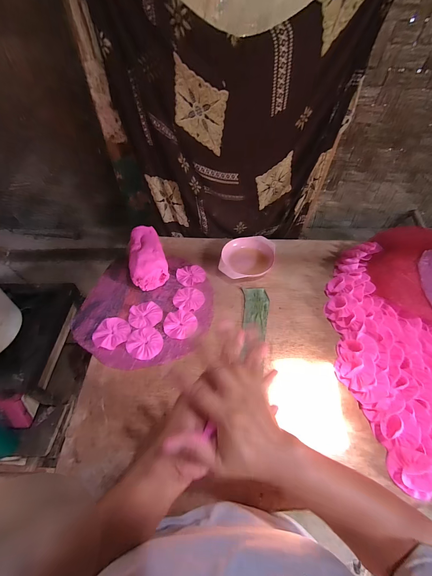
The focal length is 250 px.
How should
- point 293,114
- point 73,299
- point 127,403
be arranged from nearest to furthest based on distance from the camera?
1. point 127,403
2. point 293,114
3. point 73,299

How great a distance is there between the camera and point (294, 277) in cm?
71.4

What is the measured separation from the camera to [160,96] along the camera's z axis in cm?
52.3

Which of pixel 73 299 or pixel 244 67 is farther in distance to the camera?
pixel 73 299

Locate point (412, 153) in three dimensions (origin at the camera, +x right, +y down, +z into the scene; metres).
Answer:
(0.596, -0.408, 0.770)

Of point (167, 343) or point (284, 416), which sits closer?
point (284, 416)

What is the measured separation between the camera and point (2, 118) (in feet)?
2.32

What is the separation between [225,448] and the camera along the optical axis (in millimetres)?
239

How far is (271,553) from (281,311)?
462 mm

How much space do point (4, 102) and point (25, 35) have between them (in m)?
0.19

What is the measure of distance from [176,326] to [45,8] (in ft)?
2.35

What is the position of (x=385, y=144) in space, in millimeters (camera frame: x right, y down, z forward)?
(502, -425, 753)

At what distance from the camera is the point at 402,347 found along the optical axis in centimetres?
53.5

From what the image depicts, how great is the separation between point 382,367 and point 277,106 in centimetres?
59.2

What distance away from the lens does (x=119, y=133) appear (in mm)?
629

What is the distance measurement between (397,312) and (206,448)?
562mm

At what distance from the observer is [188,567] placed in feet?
0.76

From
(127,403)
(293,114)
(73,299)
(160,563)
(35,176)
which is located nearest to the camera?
(160,563)

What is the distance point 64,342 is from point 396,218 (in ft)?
3.99

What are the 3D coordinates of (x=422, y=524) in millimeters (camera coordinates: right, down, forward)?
(232, 265, 285)

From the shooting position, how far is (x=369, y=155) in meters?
0.78

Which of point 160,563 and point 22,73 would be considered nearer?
point 160,563

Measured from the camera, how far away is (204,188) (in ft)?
2.24
